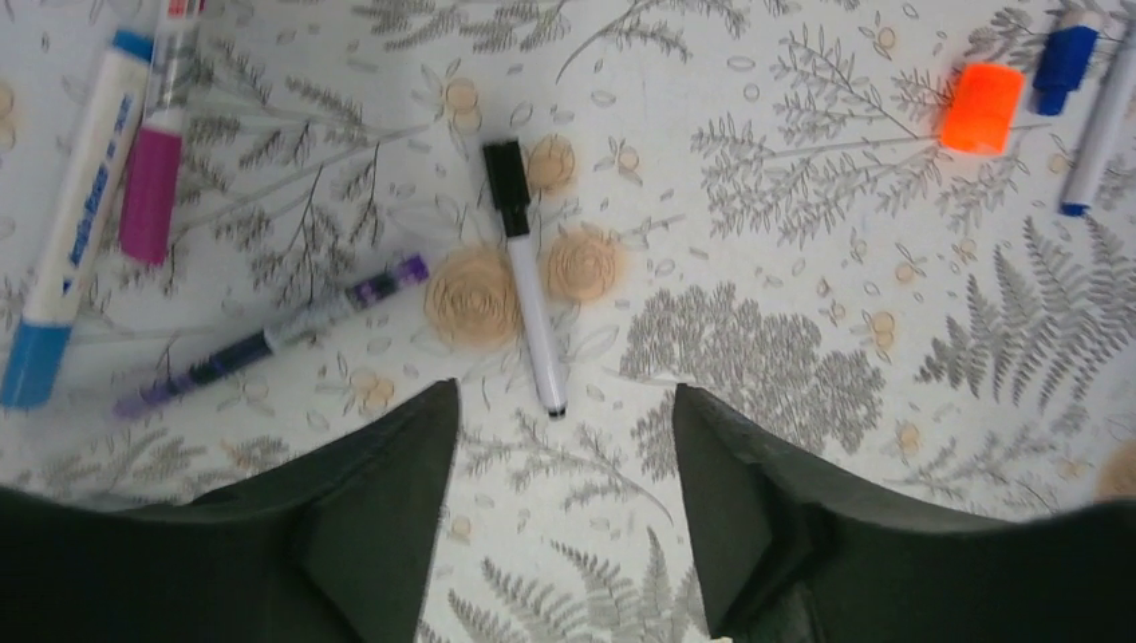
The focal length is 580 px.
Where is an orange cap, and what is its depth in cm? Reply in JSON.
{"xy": [983, 106], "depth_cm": 23.1}
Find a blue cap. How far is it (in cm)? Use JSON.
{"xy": [40, 340], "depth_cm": 17.8}
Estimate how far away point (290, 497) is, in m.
0.08
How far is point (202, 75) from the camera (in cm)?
18.1
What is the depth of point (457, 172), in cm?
20.3
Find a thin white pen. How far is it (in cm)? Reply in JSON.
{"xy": [503, 153], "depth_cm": 19.4}
